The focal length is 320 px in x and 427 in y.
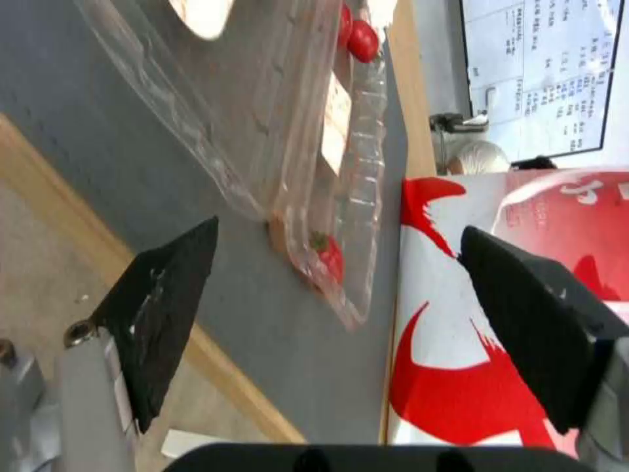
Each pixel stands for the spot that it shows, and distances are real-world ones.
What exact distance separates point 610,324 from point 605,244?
0.256 m

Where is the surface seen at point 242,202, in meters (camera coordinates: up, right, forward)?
(0.012, -0.033, 0.145)

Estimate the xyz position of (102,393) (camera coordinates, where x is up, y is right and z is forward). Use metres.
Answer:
(-0.023, -0.042, 0.062)

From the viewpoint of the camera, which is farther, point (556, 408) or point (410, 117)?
point (410, 117)

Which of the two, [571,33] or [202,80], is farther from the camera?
[571,33]

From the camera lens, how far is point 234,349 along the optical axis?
0.457 ft

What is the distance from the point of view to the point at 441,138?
7.166ft

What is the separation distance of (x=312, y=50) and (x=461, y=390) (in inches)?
10.06

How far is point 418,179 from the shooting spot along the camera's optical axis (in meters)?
0.438

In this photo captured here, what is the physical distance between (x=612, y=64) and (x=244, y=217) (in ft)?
10.432

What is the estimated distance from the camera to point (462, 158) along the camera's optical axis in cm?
199.7

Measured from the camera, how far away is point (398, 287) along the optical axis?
14.81 inches

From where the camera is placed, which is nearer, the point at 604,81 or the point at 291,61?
the point at 291,61

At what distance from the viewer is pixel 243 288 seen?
14.6 centimetres

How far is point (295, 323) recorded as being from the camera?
18.3cm

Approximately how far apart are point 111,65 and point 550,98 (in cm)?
323.1

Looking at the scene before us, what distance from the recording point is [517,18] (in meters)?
2.335

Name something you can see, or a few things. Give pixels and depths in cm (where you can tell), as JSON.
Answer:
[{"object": "tray", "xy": [295, 132]}, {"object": "bag", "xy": [442, 387], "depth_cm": 30.1}]
